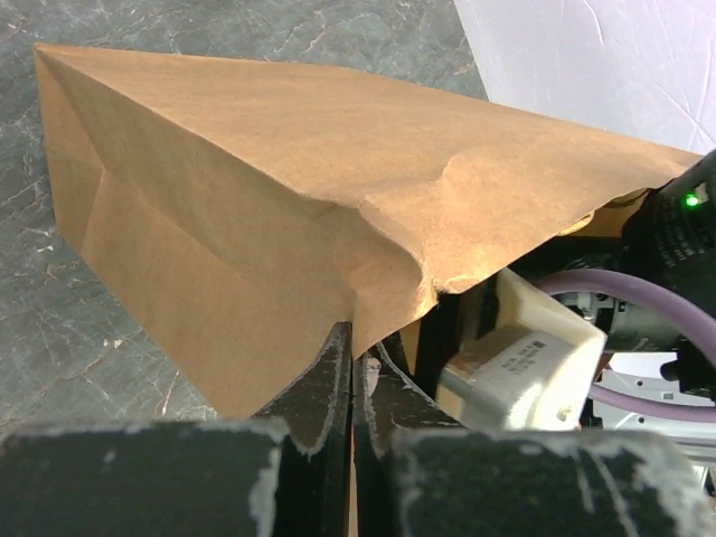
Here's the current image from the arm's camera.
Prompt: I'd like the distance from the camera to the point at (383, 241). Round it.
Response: around 0.12m

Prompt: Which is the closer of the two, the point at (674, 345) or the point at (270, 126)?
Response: the point at (270, 126)

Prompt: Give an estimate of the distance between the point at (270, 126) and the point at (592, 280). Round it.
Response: around 0.14m

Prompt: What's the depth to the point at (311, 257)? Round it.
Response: around 0.14m

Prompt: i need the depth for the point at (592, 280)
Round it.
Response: around 0.18m

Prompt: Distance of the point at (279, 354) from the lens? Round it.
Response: around 0.17m

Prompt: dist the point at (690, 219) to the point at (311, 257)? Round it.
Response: around 0.12m

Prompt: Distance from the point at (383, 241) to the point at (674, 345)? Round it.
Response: around 0.17m

